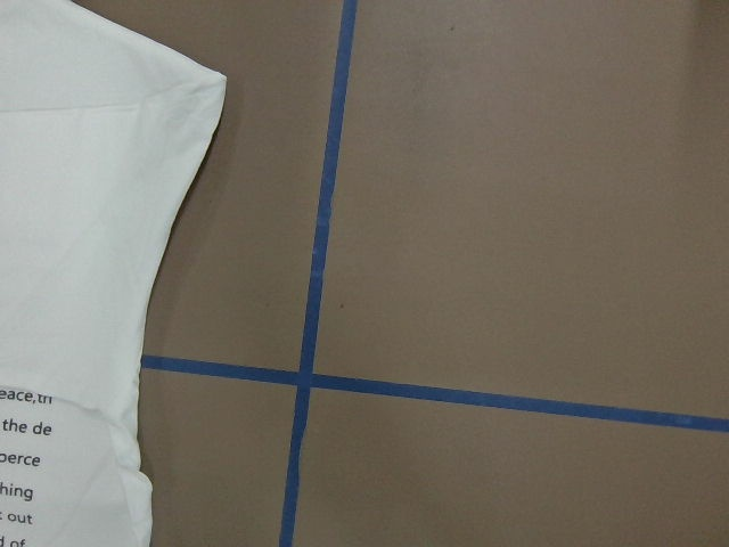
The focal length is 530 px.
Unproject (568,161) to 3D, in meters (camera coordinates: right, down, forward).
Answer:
(0.146, -0.080, 0.380)

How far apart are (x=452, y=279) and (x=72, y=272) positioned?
0.906 ft

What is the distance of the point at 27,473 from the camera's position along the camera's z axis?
15.17 inches

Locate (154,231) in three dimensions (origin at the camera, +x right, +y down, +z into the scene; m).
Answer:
(-0.153, -0.029, 0.380)

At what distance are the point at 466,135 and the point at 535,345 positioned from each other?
0.161 m

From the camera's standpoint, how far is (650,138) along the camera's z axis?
0.379 metres

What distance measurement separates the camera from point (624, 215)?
38.0cm

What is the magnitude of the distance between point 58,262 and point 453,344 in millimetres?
294

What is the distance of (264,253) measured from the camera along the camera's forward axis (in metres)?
0.383

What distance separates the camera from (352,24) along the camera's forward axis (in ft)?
1.241

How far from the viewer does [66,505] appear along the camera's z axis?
0.385 m

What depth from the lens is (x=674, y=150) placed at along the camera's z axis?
0.379 m

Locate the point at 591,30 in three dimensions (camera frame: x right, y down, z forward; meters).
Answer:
(0.162, -0.173, 0.377)

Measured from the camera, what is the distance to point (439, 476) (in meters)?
0.386

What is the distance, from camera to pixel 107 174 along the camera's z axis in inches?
15.00

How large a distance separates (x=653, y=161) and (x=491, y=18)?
0.509 feet

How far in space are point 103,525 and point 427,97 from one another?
0.391 metres

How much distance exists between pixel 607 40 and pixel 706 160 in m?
0.112
